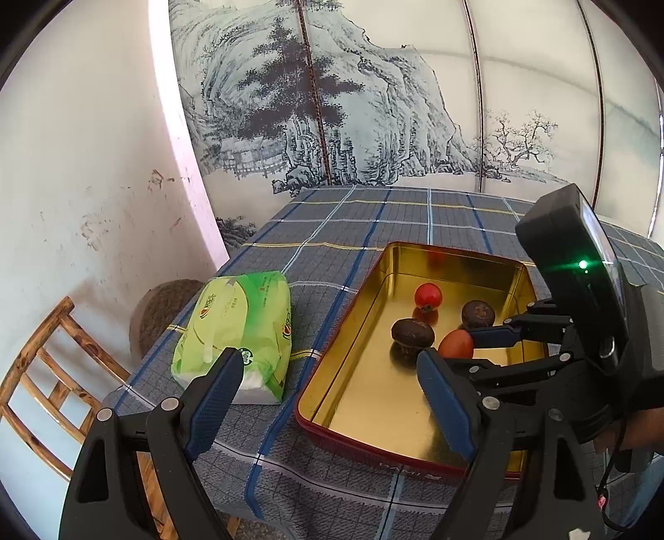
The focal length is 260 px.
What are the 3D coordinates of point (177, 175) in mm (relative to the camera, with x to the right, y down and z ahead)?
(-601, -418, 813)

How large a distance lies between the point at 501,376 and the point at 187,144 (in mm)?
1069

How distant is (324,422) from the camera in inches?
7.37

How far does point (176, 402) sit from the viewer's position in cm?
6.9

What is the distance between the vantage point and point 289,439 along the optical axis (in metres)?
0.166

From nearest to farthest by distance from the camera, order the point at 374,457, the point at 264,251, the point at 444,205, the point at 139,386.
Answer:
1. the point at 374,457
2. the point at 139,386
3. the point at 264,251
4. the point at 444,205

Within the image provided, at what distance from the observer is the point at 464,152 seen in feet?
2.078

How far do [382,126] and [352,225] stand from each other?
1.333 feet

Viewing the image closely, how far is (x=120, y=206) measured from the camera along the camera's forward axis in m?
0.596

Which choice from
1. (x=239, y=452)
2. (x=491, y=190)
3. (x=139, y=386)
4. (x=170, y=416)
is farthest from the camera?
(x=491, y=190)

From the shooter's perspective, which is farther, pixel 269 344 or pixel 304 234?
pixel 304 234

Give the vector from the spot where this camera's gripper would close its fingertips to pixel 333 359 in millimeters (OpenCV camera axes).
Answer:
(2, 29, 73)

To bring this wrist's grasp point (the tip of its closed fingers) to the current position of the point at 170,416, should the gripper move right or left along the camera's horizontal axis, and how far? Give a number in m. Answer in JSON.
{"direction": "left", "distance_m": 0.051}

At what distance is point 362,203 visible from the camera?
57.2 centimetres

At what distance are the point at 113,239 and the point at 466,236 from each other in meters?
0.946

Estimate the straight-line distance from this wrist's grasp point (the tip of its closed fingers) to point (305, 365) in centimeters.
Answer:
11.2

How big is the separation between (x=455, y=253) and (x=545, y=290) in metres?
0.157

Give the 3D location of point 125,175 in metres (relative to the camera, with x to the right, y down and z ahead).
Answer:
(-0.677, -0.355, 0.588)

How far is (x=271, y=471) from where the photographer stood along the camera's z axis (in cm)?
13.9

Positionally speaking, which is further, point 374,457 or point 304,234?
point 304,234

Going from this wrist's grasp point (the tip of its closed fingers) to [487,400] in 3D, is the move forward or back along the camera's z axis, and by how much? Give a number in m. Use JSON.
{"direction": "back", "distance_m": 0.061}

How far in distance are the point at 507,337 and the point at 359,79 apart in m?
0.742

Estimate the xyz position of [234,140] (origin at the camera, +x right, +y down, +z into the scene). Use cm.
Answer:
(-32.8, -48.5, 73.4)

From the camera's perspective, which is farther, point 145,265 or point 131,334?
point 145,265

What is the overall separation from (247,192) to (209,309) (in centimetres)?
75.6

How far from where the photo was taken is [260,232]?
0.507 m

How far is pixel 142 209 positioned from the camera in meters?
0.685
